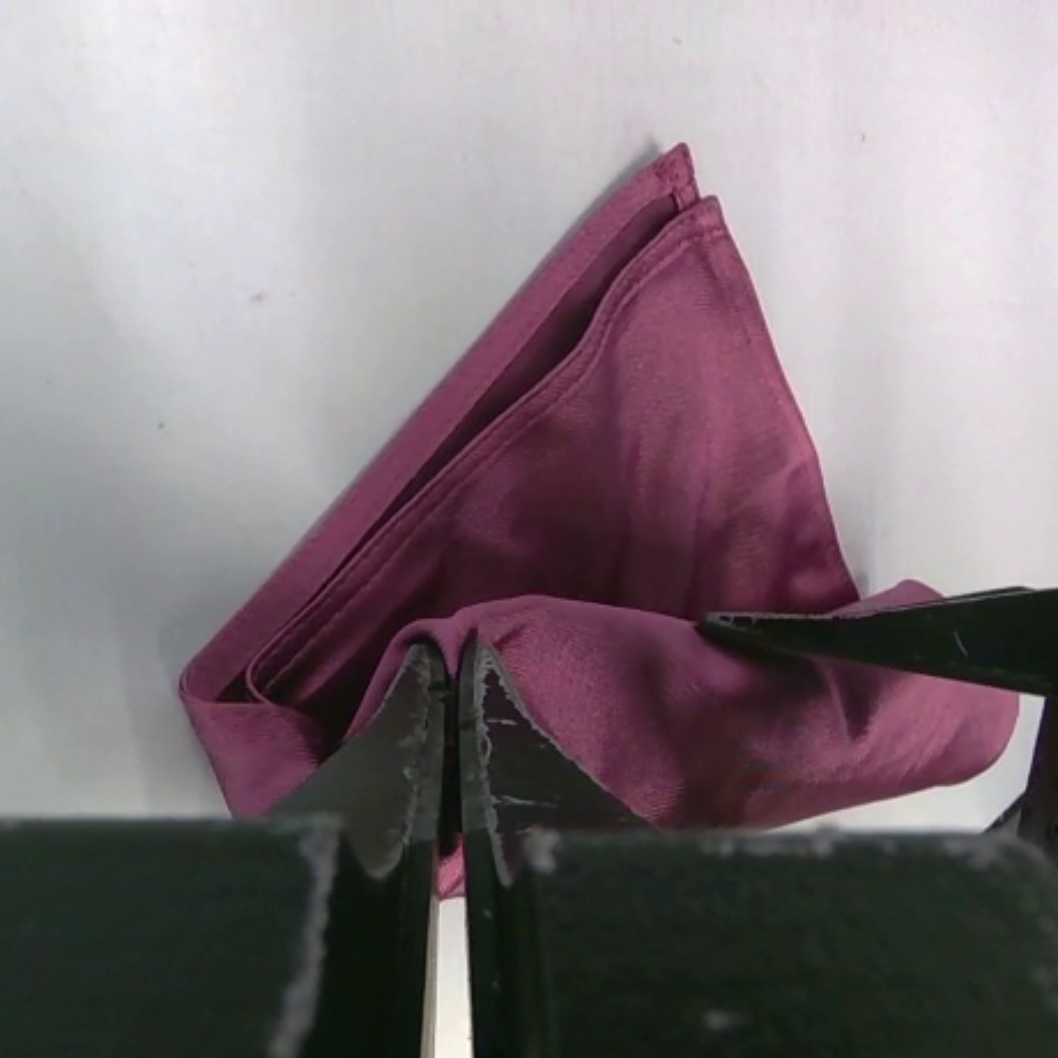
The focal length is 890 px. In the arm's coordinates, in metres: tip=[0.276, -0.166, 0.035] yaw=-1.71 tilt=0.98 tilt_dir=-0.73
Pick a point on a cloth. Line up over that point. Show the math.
Cloth: at (606, 481)
Spot straight below the gripper: (371, 634)
Offset right in the image: about 0.064 m
Offset up in the image: about 0.026 m
Image right, in the arm's axes = (cos(yaw), sin(yaw)) = (cos(-1.71), sin(-1.71)) = (-0.139, -0.990)
Image up, in the arm's axes = (-sin(yaw), cos(yaw)) = (0.990, -0.139)
Move = offset right * image right + offset up * image up = 0.064 * (-0.139, -0.990) + 0.026 * (0.990, -0.139) = (0.017, -0.067) m
New position = tip + move = (0.276, -0.166) + (0.017, -0.067) = (0.293, -0.233) m
Length of the move = sqrt(0.017^2 + (-0.067)^2) = 0.069 m
Lined up before moving (within 0.02 m)? 0.069 >= 0.02, so no
